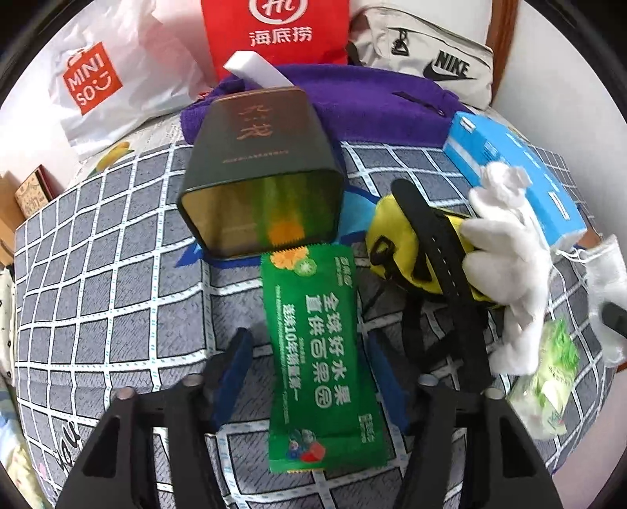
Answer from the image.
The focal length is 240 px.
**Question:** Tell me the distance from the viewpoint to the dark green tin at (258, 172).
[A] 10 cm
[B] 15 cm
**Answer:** A

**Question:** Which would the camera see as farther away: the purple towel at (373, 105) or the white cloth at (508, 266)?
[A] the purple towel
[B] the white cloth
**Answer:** A

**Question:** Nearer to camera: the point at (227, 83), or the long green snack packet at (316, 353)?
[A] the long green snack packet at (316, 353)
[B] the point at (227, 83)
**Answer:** A

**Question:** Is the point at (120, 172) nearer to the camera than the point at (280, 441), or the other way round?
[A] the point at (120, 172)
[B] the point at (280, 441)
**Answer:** B

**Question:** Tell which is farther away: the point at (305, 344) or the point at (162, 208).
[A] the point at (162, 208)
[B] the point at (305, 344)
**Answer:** A

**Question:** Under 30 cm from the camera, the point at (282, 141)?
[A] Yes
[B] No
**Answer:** A

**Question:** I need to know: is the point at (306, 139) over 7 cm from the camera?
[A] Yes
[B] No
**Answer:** A

